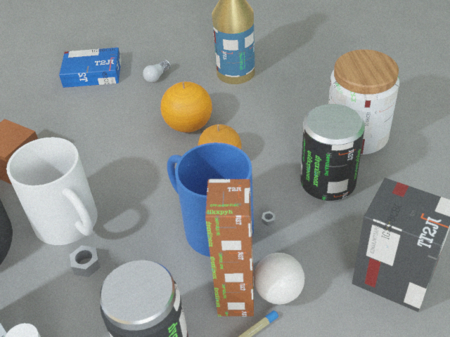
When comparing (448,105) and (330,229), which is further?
(448,105)

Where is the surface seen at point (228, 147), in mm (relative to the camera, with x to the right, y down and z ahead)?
(4, -25, 695)

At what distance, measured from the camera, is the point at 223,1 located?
2.858 feet

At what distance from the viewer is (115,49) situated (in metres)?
0.996

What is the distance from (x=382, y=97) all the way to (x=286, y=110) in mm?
186

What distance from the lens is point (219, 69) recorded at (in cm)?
95.2

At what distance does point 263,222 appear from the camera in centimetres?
74.9

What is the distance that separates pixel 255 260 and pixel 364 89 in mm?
255

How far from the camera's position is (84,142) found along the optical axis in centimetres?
87.6

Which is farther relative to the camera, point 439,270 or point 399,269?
point 439,270

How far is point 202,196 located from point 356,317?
21.8cm

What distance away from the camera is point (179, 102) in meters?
0.830

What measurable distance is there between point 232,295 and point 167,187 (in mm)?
224

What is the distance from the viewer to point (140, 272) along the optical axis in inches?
22.68

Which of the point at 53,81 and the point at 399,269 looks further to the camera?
the point at 53,81

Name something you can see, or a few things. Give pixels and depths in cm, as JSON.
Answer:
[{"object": "box", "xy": [90, 67], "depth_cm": 96.3}, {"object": "bulb", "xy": [155, 71], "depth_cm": 95.3}]

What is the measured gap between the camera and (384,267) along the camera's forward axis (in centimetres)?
62.8

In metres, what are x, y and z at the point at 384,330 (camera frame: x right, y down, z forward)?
(0.173, 0.176, 0.638)
